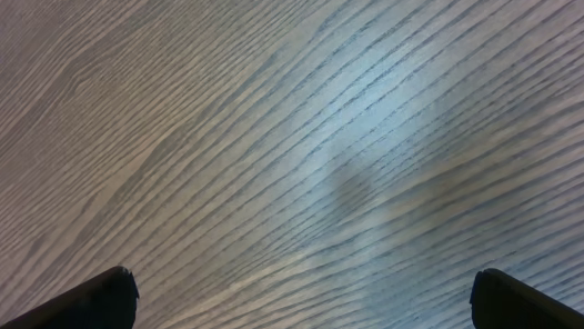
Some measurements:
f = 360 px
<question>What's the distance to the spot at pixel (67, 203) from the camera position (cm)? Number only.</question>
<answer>31.3</answer>
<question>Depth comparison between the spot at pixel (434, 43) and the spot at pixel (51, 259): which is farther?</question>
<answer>spot at pixel (51, 259)</answer>
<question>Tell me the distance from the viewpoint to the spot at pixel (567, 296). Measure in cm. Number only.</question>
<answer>20.2</answer>
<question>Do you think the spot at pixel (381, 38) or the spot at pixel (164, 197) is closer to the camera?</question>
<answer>spot at pixel (381, 38)</answer>
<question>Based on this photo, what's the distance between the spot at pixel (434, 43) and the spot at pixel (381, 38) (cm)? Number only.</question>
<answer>3.2</answer>
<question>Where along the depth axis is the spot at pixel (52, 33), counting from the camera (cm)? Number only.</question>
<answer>30.2</answer>
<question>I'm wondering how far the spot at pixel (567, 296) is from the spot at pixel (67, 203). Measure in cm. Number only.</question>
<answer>37.0</answer>
